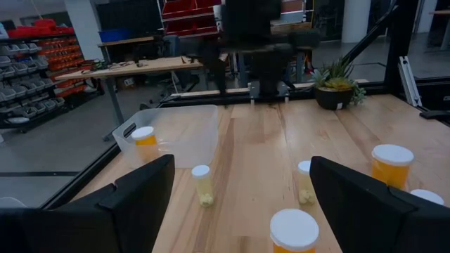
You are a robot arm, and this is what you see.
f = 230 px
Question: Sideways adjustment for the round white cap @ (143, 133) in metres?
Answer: Left by 0.176 m

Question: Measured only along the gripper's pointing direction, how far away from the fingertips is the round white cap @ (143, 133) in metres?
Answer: 0.323 m

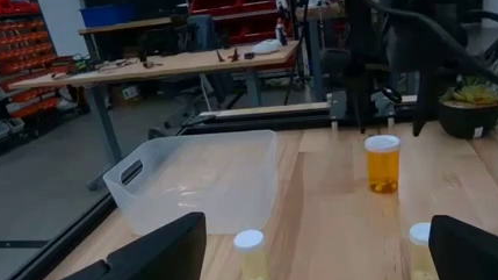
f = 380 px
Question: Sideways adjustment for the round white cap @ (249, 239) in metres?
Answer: Left by 0.048 m

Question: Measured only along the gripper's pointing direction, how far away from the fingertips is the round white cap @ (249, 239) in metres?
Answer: 0.190 m

